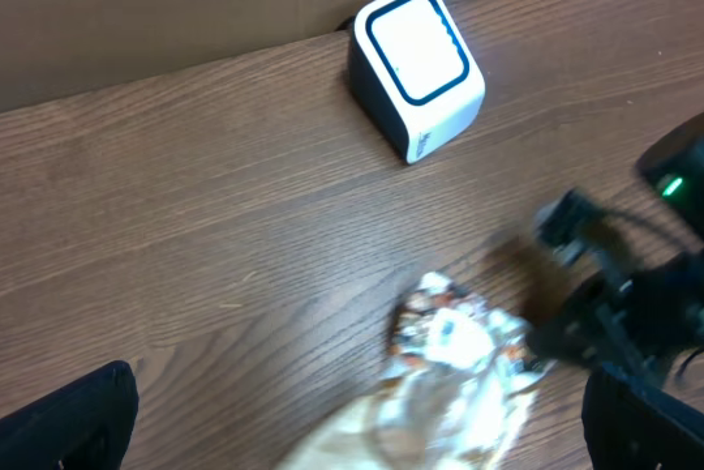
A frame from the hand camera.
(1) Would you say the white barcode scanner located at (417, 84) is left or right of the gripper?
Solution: Pretty sure it's right.
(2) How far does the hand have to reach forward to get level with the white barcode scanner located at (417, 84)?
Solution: 301 mm along the approach axis.
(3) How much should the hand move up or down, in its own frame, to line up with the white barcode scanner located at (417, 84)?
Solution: Go 31 mm up.
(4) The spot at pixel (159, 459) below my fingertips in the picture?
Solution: Yes.
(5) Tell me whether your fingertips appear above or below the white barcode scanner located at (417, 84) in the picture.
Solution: The fingertips appear below the white barcode scanner located at (417, 84) in the picture.
